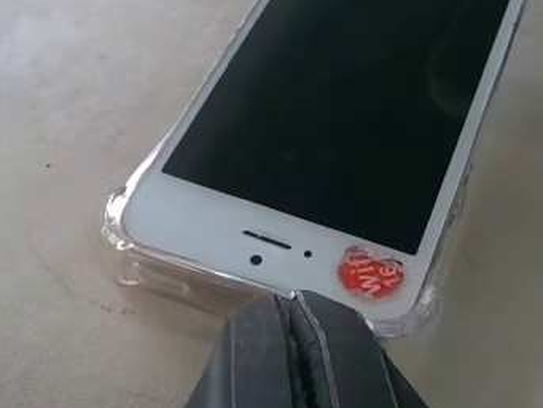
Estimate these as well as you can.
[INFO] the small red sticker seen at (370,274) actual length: 11 mm
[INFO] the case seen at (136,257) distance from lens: 117 mm
